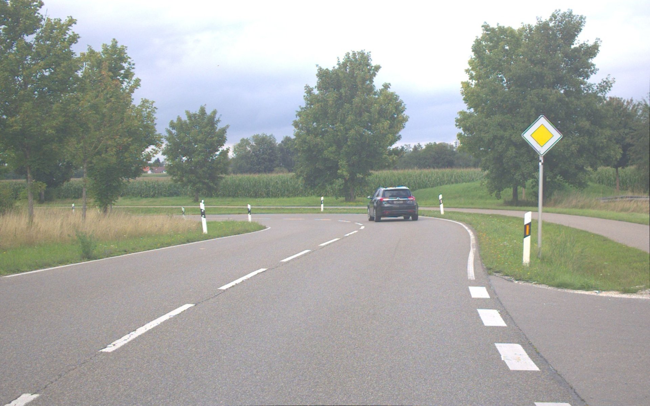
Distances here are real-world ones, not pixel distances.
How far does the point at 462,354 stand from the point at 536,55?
56.8 meters

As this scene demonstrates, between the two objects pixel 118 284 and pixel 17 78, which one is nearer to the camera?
pixel 118 284

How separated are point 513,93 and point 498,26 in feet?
18.1

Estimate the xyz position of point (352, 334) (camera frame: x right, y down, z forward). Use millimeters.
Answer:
(295, 1327, 11417)

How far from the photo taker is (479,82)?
6977 centimetres

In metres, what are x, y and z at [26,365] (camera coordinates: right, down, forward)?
(-2.36, 1.32, 9.23)

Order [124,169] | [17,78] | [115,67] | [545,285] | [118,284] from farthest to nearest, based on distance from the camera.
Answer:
[124,169] → [115,67] → [17,78] → [545,285] → [118,284]

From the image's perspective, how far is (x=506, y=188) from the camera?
6901 centimetres

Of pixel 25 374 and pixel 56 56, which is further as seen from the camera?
pixel 56 56

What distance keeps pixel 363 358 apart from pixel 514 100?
57587 millimetres

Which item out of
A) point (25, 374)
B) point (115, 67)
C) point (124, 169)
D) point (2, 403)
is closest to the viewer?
point (2, 403)

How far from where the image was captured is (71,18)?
3452 centimetres

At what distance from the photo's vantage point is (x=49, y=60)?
34.1 meters

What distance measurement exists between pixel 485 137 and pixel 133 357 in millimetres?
59917

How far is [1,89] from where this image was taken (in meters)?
33.9

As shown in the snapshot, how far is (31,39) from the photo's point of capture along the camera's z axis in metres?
33.1

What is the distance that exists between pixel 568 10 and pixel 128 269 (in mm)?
51170

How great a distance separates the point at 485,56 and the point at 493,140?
6110mm

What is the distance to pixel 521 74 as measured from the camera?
65646mm

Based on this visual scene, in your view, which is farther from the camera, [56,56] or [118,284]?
[56,56]

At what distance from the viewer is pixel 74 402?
777 cm

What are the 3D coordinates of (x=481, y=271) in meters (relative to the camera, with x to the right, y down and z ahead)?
(2.67, 1.22, 19.54)

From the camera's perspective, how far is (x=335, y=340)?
11.0 metres
